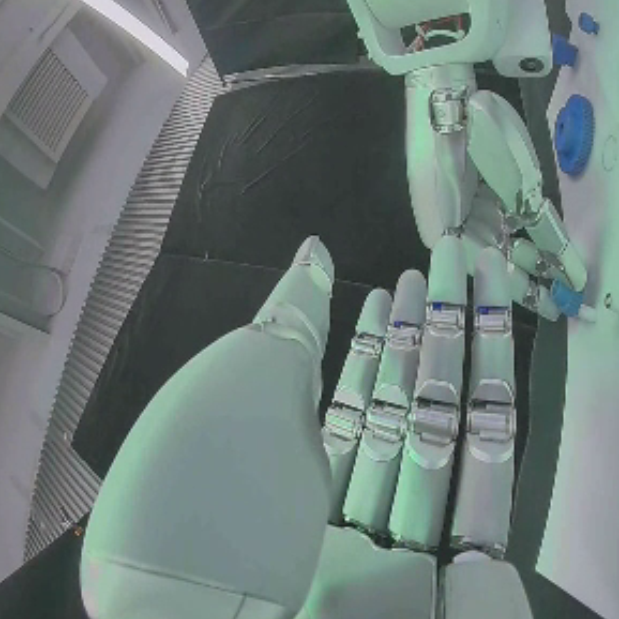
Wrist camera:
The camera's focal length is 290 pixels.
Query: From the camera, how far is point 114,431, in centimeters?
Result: 83.1 cm
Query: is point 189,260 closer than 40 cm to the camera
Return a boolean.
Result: False
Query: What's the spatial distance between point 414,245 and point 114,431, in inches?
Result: 42.8 in
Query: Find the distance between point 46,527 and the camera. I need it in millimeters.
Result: 857 mm
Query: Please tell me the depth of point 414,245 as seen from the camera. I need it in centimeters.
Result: 76.3 cm
